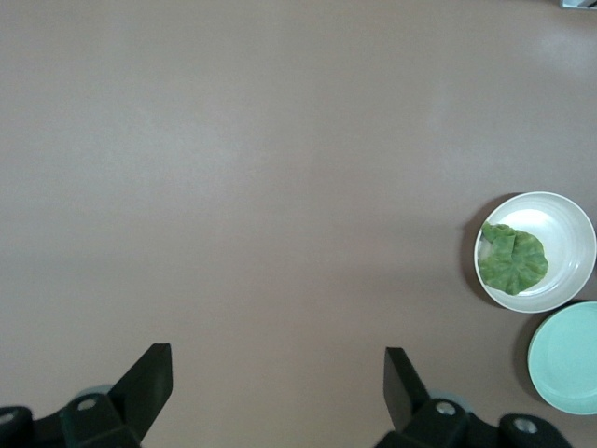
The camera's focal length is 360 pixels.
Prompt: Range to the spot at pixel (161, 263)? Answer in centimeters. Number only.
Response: 60

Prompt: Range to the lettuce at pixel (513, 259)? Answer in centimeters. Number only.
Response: 58

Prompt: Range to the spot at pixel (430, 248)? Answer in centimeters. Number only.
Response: 60

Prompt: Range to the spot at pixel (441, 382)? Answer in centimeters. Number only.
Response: 63

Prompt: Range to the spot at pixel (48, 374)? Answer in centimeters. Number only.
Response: 63

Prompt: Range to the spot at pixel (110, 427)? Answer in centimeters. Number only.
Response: 10

